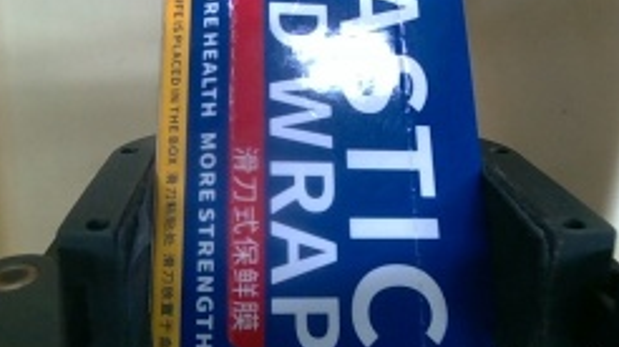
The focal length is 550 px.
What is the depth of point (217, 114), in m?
0.09
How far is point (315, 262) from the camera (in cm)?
8.2
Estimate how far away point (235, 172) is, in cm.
8.6
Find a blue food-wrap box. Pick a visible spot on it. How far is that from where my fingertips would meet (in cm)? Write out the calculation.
Where the fingertips would meet: at (303, 172), depth ≈ 11.2 cm
Blue food-wrap box: at (323, 343), depth ≈ 7.9 cm
Forward = object depth − fingertip depth = 7.9 − 11.2 = -3.3 cm
Right of the fingertips ≈ 0.0 cm
Down from the fingertips ≈ 2.3 cm
Straight-line distance = √(forward² + right² + down²) = √((-3.3)² + 0.0² + 2.3²) = 4.0 cm
